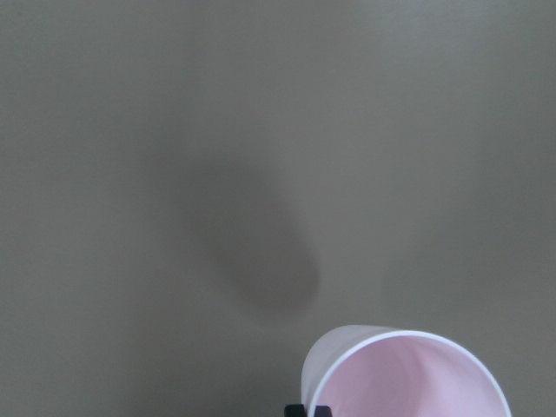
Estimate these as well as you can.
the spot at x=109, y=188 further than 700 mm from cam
no
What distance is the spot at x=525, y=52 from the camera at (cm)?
30.0 cm
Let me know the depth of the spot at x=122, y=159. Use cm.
28.1 cm
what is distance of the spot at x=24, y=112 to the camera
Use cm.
27.5 cm
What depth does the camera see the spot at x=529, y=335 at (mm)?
308 mm
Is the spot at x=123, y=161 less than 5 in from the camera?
no
